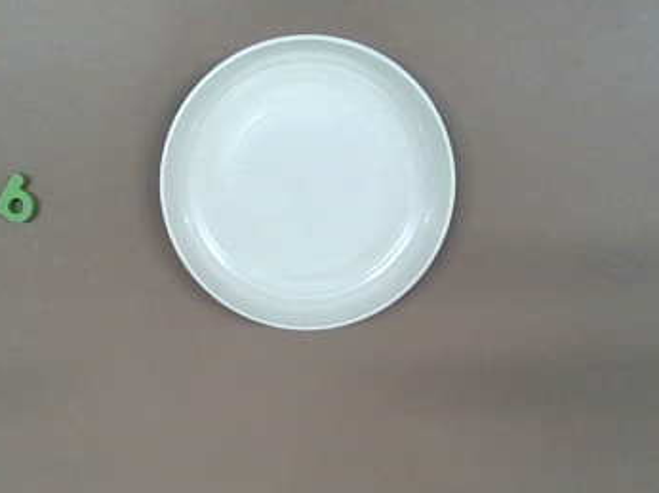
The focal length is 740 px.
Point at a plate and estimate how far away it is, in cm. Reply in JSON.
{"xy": [309, 164], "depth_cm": 51.1}
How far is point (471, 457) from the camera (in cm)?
57.5
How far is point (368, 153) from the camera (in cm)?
50.8
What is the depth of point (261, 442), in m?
0.574
